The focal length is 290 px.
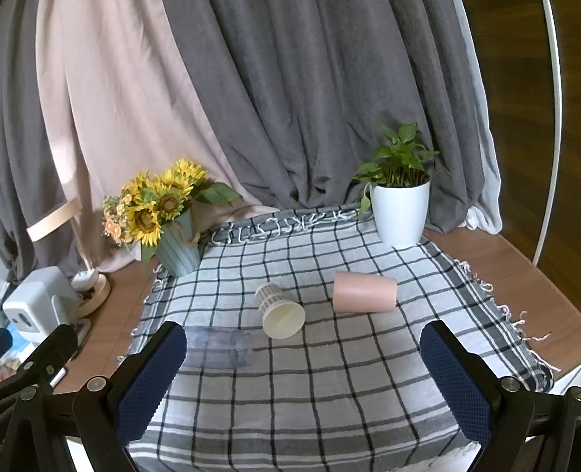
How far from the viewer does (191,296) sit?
619 mm

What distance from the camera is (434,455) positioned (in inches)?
10.58

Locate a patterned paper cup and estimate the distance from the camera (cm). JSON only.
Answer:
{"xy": [279, 311], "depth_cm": 44.9}

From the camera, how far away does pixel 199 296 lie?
613mm

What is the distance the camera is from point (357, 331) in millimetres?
449

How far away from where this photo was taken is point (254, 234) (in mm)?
797

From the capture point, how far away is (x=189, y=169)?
2.117 feet

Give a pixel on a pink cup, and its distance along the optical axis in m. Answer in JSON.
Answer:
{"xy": [363, 291], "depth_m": 0.454}

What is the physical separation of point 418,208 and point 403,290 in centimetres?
18.8

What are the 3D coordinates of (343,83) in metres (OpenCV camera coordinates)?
(0.129, -0.386, 0.639)

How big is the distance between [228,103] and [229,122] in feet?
0.172

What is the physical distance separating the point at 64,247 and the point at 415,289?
3.682 ft

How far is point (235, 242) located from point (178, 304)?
262 mm

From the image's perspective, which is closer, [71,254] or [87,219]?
[87,219]

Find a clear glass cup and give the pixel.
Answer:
(217, 346)

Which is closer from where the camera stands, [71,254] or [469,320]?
[469,320]

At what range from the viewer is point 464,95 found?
48.7 cm

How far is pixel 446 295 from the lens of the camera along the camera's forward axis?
0.466 m

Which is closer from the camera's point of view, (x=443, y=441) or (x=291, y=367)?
(x=443, y=441)

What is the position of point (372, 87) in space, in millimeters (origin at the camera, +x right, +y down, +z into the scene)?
(190, -350, 587)
